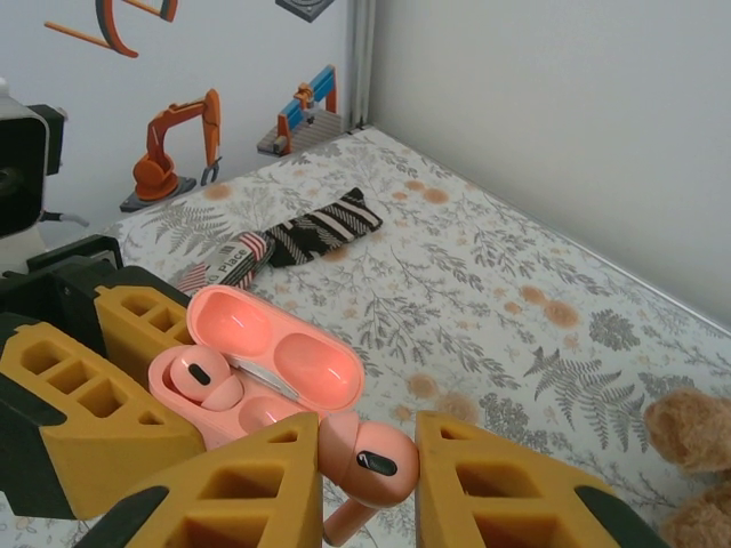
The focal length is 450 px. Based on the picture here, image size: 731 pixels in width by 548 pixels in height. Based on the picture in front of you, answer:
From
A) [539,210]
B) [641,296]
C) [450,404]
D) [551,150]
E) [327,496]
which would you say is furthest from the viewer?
[539,210]

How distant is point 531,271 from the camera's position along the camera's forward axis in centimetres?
58.9

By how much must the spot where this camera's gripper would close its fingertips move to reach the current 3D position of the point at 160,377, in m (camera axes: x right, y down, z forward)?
(-0.061, -0.004, 0.037)

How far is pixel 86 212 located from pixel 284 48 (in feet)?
1.313

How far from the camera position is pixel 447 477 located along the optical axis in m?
0.067

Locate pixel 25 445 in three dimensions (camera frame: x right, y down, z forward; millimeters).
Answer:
(-91, 46, 119)

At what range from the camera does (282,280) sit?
0.554 m

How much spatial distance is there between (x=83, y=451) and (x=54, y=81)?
0.598 m

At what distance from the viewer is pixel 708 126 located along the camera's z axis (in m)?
0.506

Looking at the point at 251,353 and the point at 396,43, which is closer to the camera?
the point at 251,353

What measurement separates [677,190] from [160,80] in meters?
0.703

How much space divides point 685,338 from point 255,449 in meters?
0.595

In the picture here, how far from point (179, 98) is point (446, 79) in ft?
1.401

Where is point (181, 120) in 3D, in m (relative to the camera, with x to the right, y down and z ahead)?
(-0.282, -0.232, 0.679)

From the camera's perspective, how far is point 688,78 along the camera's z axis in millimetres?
503

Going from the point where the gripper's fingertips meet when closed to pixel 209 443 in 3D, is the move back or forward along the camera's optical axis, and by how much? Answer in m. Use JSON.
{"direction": "forward", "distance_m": 0.036}

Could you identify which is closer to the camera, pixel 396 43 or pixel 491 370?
pixel 491 370

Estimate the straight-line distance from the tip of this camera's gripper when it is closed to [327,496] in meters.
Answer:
0.327

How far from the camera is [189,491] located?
0.063 metres

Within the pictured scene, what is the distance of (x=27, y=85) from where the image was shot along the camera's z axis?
1.739ft

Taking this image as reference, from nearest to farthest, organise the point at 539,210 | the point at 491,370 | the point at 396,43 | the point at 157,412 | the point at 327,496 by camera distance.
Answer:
the point at 157,412 → the point at 327,496 → the point at 491,370 → the point at 539,210 → the point at 396,43

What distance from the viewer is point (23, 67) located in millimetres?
519

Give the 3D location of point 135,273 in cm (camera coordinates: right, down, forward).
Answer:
(-8.8, 0.0, 17.1)

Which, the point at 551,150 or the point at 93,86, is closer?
the point at 93,86

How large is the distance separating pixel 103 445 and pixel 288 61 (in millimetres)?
745

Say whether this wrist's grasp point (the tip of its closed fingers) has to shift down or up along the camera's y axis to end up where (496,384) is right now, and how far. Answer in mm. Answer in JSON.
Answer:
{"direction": "down", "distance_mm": 81}

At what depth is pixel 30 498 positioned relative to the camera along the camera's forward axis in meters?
0.129
